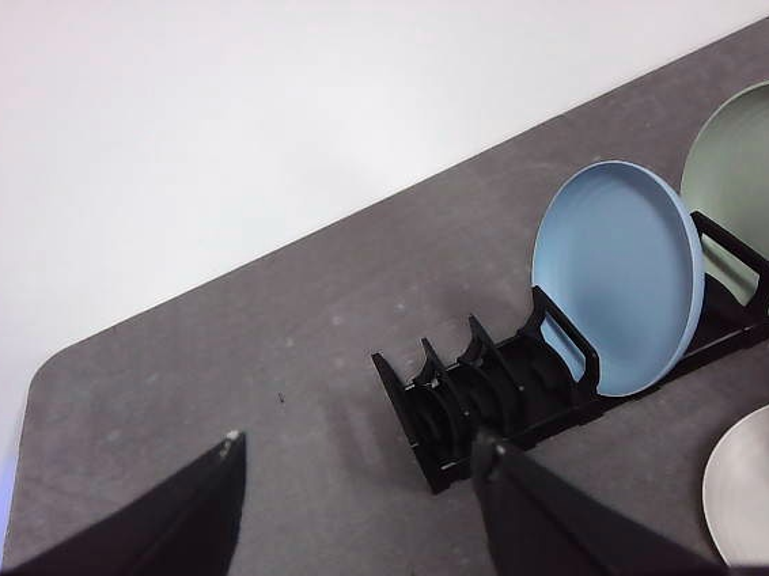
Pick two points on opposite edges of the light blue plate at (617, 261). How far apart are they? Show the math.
Actual size ≈ 18.3 cm
Opposite edges: (570, 180), (678, 359)
Apparent size = √((678 - 570)² + (359 - 180)²) = 209 px
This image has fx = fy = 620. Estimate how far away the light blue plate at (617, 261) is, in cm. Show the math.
Depth = focal length × actual size / apparent size = 620 × 18.3 / 209 = 54.3 cm
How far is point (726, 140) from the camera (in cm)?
56.7
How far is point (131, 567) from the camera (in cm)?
8.0
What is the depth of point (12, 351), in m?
0.889
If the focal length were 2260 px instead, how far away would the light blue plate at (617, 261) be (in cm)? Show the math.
Depth = focal length × actual size / apparent size = 2260 × 18.3 / 209 = 197.9 cm
